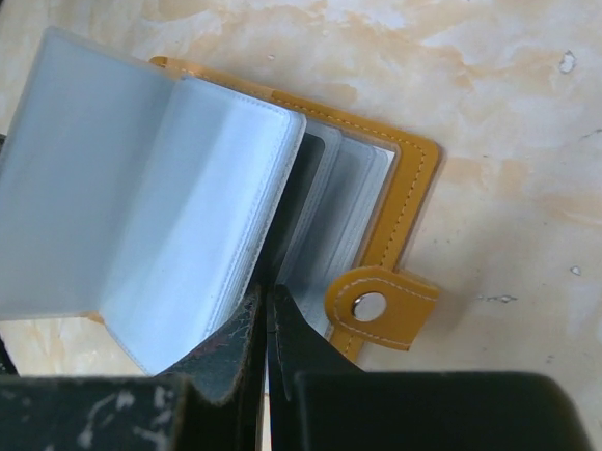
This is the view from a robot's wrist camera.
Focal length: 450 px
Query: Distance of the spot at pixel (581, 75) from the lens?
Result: 12.5 cm
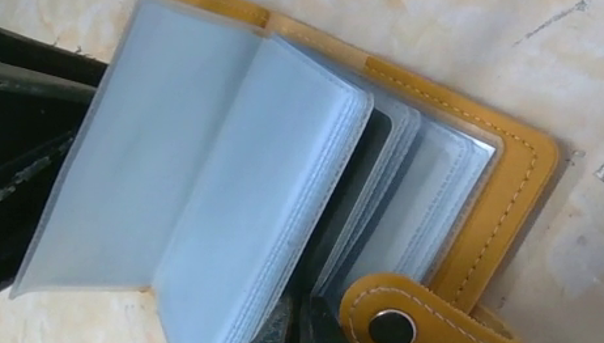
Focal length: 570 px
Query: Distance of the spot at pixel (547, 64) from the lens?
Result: 13.2 cm
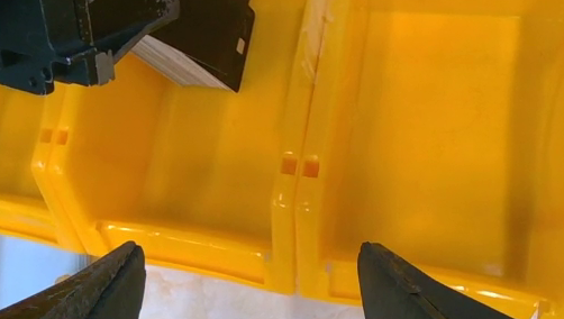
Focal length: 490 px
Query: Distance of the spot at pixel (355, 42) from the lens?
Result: 24.4 cm
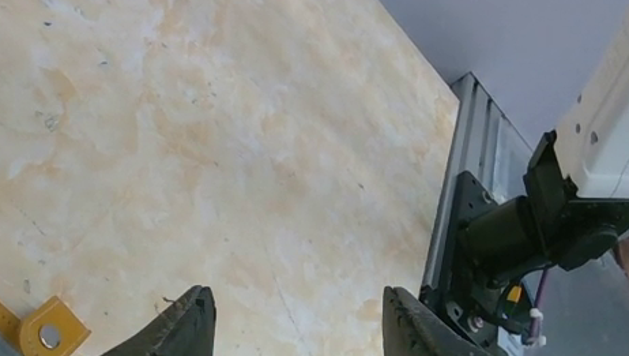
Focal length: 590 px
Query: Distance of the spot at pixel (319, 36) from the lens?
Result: 53.1 cm
